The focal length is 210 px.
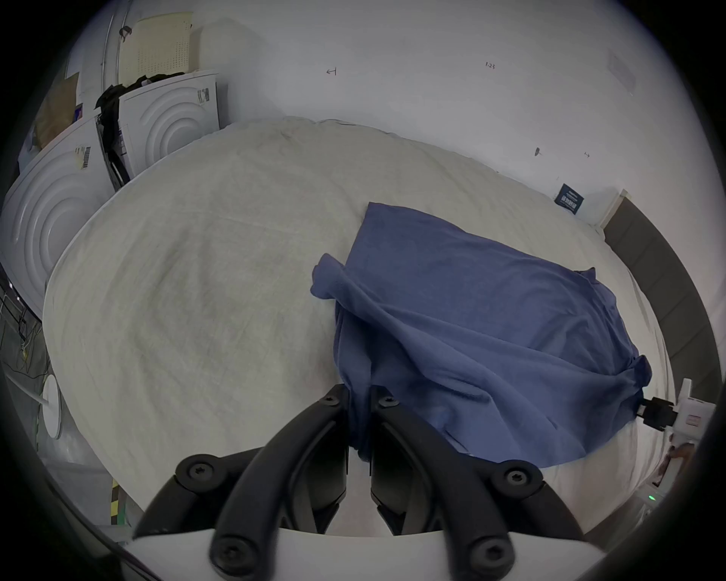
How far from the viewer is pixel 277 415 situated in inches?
5.35

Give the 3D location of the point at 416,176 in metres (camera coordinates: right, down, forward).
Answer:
(0.115, -0.249, 0.417)

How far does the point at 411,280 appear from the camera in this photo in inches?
8.96

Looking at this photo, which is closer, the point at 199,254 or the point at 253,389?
the point at 253,389

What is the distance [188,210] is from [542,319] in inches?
21.77

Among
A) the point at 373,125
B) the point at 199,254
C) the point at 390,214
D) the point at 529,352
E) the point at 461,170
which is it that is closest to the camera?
the point at 529,352

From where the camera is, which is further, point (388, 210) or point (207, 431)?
point (388, 210)

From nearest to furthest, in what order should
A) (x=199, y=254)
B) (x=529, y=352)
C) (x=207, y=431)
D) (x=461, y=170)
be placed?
1. (x=207, y=431)
2. (x=529, y=352)
3. (x=199, y=254)
4. (x=461, y=170)

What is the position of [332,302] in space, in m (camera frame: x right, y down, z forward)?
(-0.028, 0.010, 0.199)

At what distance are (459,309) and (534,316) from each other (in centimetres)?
12.6

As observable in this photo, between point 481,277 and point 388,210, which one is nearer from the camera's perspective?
point 481,277

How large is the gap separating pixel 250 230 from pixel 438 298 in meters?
0.239

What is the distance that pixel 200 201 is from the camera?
0.272m

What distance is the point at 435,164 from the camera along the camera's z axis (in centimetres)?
51.7

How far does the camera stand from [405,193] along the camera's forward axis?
35.1 centimetres

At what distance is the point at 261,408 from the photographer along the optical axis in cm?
13.7

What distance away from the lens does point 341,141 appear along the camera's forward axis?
52.3cm

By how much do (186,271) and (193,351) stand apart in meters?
0.104

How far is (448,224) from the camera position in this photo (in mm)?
302

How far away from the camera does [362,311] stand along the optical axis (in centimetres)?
14.9

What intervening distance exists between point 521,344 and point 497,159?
0.952m

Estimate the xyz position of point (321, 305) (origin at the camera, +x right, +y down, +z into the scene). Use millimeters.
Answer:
(-39, 13, 196)

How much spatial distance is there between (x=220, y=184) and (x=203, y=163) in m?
0.193
